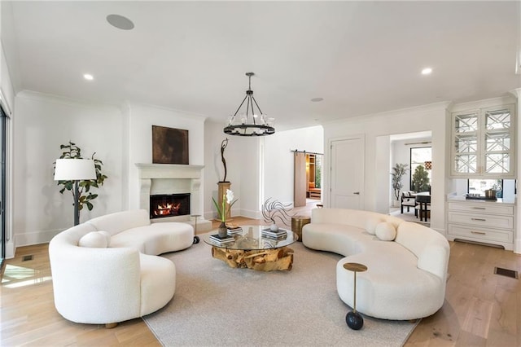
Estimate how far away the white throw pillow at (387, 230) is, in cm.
370.1
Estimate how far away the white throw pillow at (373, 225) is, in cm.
403.5
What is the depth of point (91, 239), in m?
2.733
